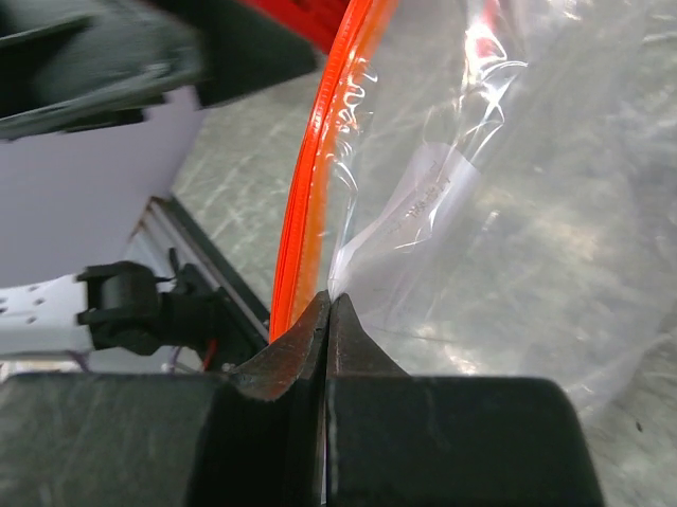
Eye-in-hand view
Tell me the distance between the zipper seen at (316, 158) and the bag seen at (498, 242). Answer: About 23.1 cm.
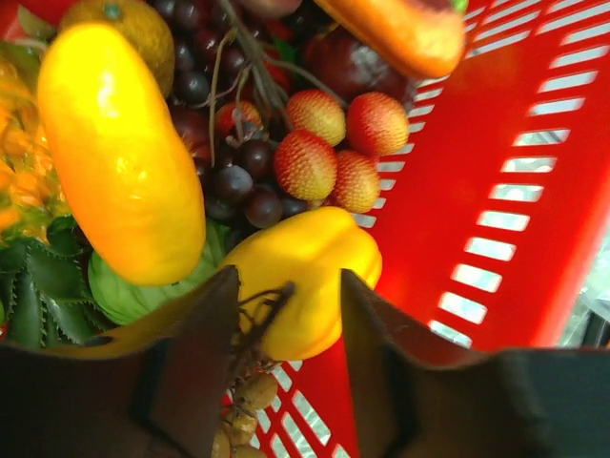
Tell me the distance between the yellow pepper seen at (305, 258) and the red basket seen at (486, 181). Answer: About 10.5 cm.
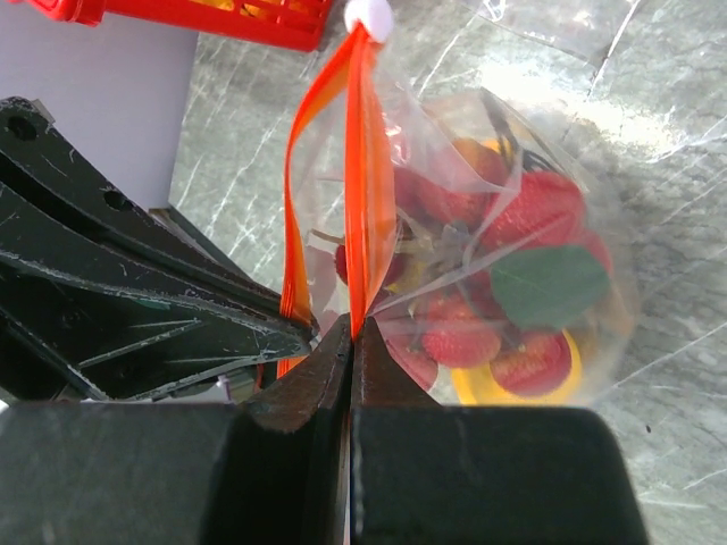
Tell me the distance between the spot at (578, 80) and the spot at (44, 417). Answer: About 36.2 cm.
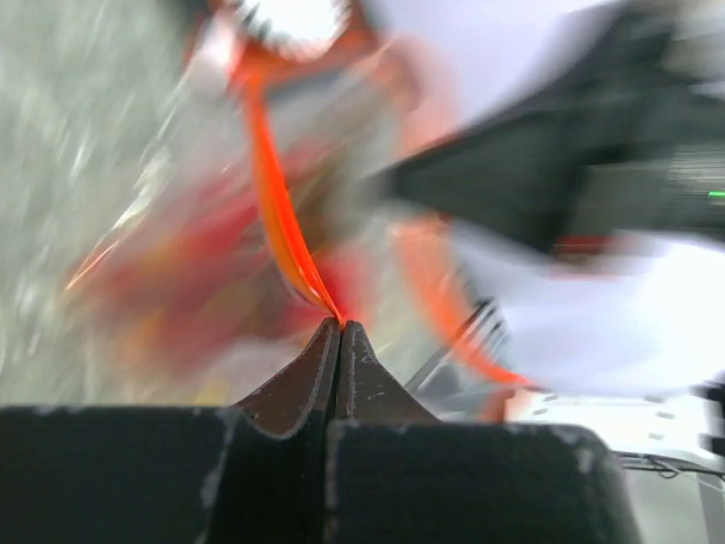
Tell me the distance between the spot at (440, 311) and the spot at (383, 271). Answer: About 14.5 cm.
